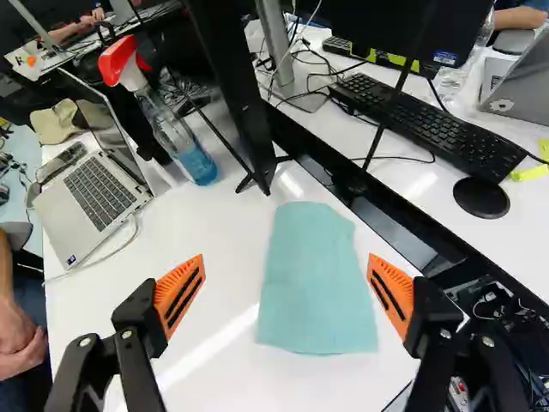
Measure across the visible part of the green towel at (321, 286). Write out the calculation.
Physical span ~ 23.1 cm
Edge pixels: (314, 356), (331, 208)
Span in pixels = sqrt((331 - 314)**2 + (356 - 208)**2) = 149 px
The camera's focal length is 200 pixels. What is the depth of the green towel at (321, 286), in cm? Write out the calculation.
Depth = focal length * physical span / span in pixels = 200 * 23.1 / 149 = 31.0 cm
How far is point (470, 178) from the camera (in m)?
0.39
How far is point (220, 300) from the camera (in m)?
0.35
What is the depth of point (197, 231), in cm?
42.9
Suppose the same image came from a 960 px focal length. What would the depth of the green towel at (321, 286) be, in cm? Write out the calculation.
Depth = focal length * physical span / span in pixels = 960 * 23.1 / 149 = 148.8 cm
